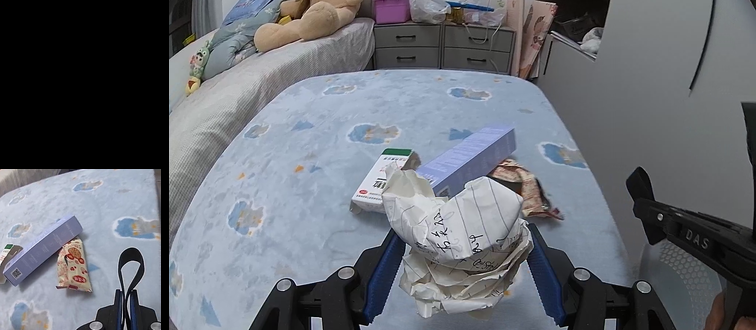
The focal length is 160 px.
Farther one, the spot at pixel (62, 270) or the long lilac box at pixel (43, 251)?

the long lilac box at pixel (43, 251)

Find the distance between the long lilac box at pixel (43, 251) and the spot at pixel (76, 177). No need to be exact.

~327 mm

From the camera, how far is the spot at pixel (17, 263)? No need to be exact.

~244 mm

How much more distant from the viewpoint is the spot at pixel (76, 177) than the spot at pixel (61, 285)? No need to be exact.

~278 mm

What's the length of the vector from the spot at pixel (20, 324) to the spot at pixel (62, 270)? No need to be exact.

~112 mm

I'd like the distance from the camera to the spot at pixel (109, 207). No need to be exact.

~317 mm

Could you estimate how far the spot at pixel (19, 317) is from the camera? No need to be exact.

~230 mm

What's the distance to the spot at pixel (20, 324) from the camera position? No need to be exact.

~221 mm

